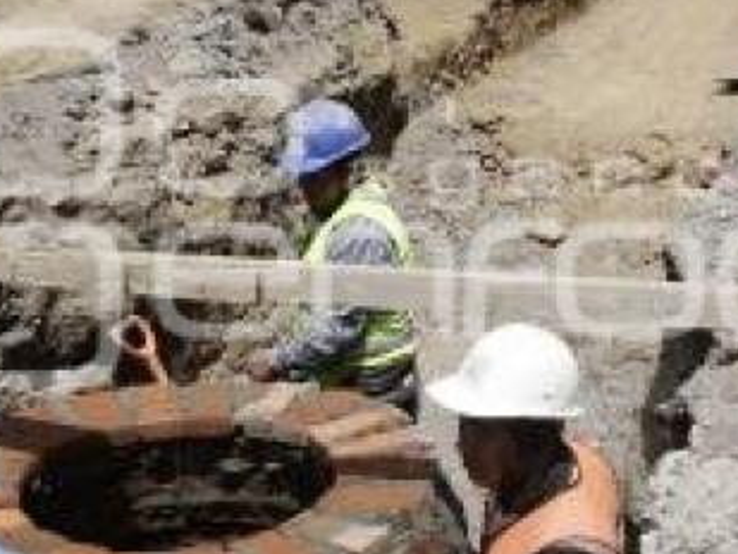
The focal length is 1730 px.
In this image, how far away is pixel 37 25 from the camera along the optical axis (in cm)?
935

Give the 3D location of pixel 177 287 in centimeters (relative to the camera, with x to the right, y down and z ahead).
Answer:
(-54, 3, 495)

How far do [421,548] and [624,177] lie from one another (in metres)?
6.17

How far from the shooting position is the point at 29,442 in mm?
4744

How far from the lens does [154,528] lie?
17.0 ft

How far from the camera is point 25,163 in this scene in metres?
7.05

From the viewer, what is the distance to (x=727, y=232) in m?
6.24

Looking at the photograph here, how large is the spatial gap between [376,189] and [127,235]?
73.4 inches

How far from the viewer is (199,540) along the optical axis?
521 cm

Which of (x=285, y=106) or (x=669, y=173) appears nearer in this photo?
(x=285, y=106)

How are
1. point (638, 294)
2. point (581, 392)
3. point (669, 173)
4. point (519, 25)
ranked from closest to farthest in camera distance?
point (638, 294)
point (581, 392)
point (669, 173)
point (519, 25)

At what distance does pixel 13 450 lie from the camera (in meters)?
4.69

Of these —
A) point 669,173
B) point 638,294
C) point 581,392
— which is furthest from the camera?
point 669,173

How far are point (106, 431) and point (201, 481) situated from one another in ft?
1.45

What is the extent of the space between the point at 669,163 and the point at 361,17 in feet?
6.60

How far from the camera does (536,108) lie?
11.4m

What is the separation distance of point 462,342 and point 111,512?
2.97 metres

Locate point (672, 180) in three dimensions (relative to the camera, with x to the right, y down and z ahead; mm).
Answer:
(1768, -564, 10010)

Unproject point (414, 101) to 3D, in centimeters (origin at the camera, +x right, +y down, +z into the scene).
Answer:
(28, -107, 1045)

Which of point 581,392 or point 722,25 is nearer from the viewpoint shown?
point 581,392

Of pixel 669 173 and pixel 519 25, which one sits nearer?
pixel 669 173

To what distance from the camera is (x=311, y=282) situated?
15.7ft

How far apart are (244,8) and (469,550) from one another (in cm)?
530
